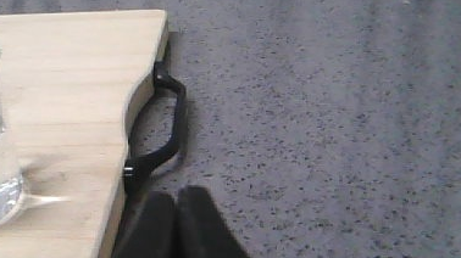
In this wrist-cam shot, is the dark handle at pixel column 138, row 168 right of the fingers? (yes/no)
no
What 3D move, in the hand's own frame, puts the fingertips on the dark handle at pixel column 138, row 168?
0.018 m to the left, 0.060 m down, 0.130 m forward
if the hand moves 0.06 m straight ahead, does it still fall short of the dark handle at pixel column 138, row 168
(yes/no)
yes
